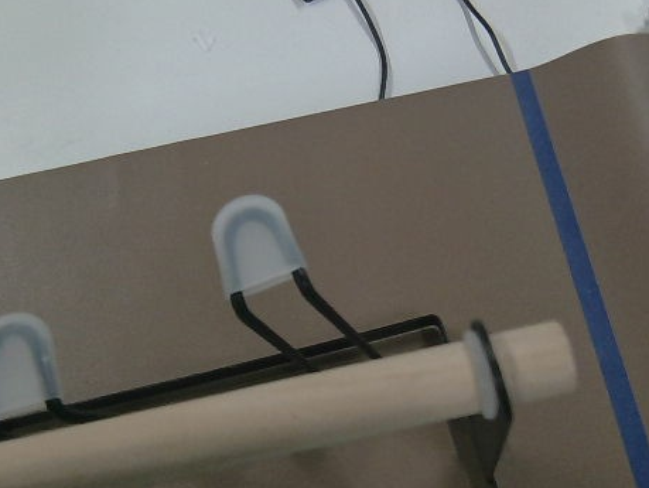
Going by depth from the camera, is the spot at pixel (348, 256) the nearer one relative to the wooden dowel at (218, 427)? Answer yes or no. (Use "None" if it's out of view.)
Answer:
no
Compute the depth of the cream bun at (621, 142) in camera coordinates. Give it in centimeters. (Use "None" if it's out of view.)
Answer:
None
